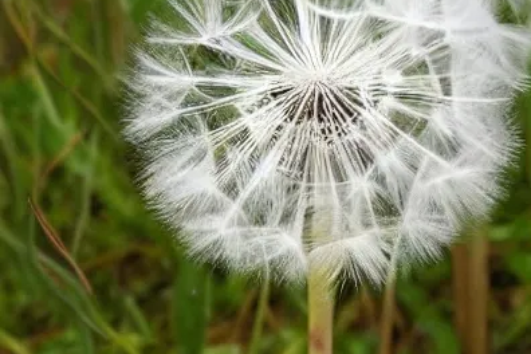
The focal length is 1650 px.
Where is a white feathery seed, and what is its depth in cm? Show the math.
Pixel: (319, 117)
Edge pixels: (130, 113), (504, 117)
Apparent size = sqrt((504 - 130)^2 + (117 - 113)^2) = 374 px
True size: about 4.7 cm
Depth = focal length * true size / apparent size = 1650 * 4.7 / 374 = 20.7 cm
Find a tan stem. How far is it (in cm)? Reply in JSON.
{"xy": [472, 306], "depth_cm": 25.7}
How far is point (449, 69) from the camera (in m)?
0.205
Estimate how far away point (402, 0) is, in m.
0.207
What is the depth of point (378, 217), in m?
0.203
